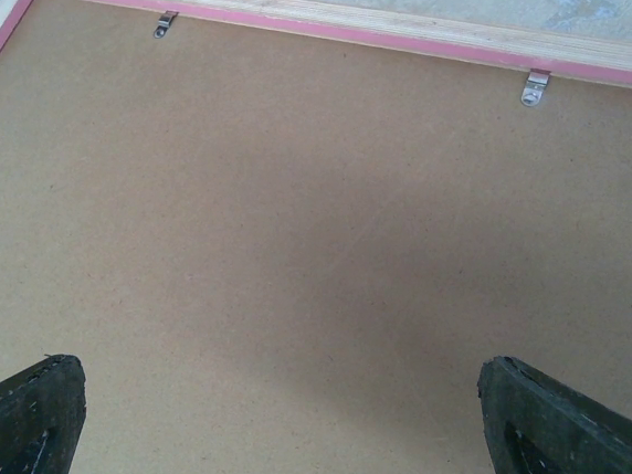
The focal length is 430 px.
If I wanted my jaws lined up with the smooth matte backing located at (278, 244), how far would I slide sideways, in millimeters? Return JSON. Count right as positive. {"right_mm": -2}
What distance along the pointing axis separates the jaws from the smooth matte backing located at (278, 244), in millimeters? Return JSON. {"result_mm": 104}
